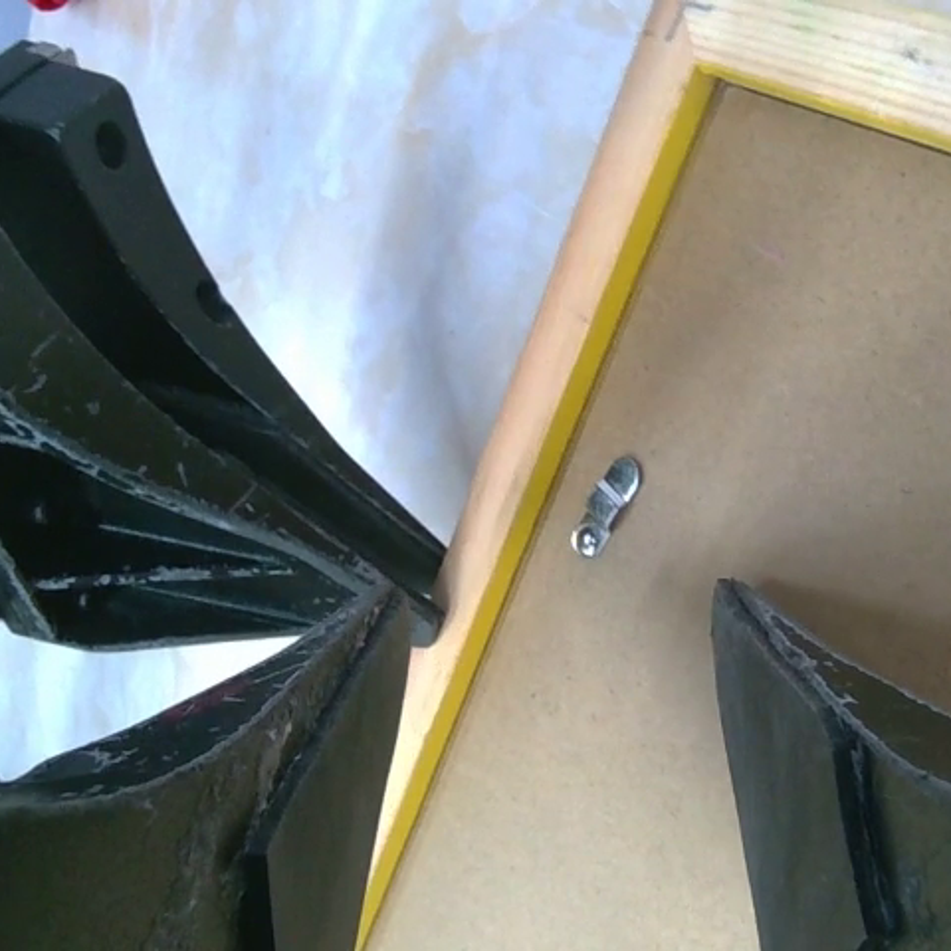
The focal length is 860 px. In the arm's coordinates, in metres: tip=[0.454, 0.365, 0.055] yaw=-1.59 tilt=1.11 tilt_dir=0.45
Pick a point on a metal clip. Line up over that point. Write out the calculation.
Metal clip: pixel (615, 490)
Spot straight below the gripper: (662, 591)
Gap right in the picture ≈ -0.008 m
Gap up in the picture ≈ 0.020 m
Picture right, in the arm's axes = (cos(yaw), sin(yaw)) = (cos(-1.59), sin(-1.59)) = (-0.019, -1.000)
Picture up, in the arm's axes = (-sin(yaw), cos(yaw)) = (1.000, -0.019)
Move = gap right * picture right + gap up * picture up = -0.008 * (-0.019, -1.000) + 0.020 * (1.000, -0.019) = (0.020, 0.008) m
New position = tip + move = (0.454, 0.365) + (0.020, 0.008) = (0.474, 0.373) m
Distance to move = sqrt(0.020^2 + 0.008^2) = 0.022 m
Lined up before moving (within 0.02 m)? 0.022 >= 0.02, so no
